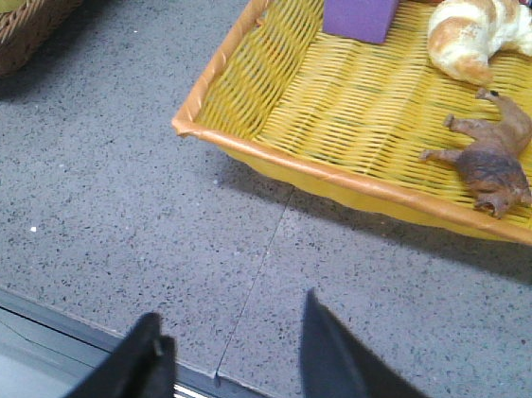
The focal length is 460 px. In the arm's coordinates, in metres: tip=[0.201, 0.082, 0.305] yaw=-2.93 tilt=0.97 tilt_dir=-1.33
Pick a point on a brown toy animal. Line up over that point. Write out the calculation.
Brown toy animal: pixel (488, 156)
Going straight down, the gripper lands: below the image
Gap right in the image ≈ 0.168 m
Gap up in the image ≈ 0.175 m
Image right, in the arm's axes = (cos(yaw), sin(yaw)) = (cos(-2.93), sin(-2.93)) = (-0.978, -0.210)
Image up, in the arm's axes = (-sin(yaw), cos(yaw)) = (0.210, -0.978)
Move = gap right · image right + gap up · image up = 0.168 · (-0.978, -0.210) + 0.175 · (0.210, -0.978) = (-0.128, -0.206) m
Goal = tip + move = (0.201, 0.082) + (-0.128, -0.206) = (0.073, -0.124) m
Length of the move = √((-0.128)² + (-0.206)²) = 0.243 m
Lined up before the move (within 0.02 m)? 0.243 ≥ 0.02, so no
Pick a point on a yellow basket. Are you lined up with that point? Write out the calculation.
Yellow basket: pixel (305, 169)
Going straight down, the gripper lands: below the image
Gap right in the image ≈ 0.040 m
Gap up in the image ≈ 0.146 m
Image right, in the arm's axes = (cos(yaw), sin(yaw)) = (cos(-2.93), sin(-2.93)) = (-0.978, -0.210)
Image up, in the arm's axes = (-sin(yaw), cos(yaw)) = (0.210, -0.978)
Move = gap right · image right + gap up · image up = 0.040 · (-0.978, -0.210) + 0.146 · (0.210, -0.978) = (-0.008, -0.151) m
Goal = tip + move = (0.201, 0.082) + (-0.008, -0.151) = (0.193, -0.069) m
Length of the move = √((-0.008)² + (-0.151)²) = 0.151 m
Lined up (within 0.02 m)? 0.151 ≥ 0.02, so no
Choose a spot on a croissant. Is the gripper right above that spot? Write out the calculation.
Croissant: pixel (475, 37)
Going straight down, the gripper lands: below the image
Gap right in the image ≈ 0.195 m
Gap up in the image ≈ 0.297 m
Image right, in the arm's axes = (cos(yaw), sin(yaw)) = (cos(-2.93), sin(-2.93)) = (-0.978, -0.210)
Image up, in the arm's axes = (-sin(yaw), cos(yaw)) = (0.210, -0.978)
Move = gap right · image right + gap up · image up = 0.195 · (-0.978, -0.210) + 0.297 · (0.210, -0.978) = (-0.128, -0.331) m
Goal = tip + move = (0.201, 0.082) + (-0.128, -0.331) = (0.073, -0.249) m
Length of the move = √((-0.128)² + (-0.331)²) = 0.355 m
Lined up (within 0.02 m)? 0.355 ≥ 0.02, so no
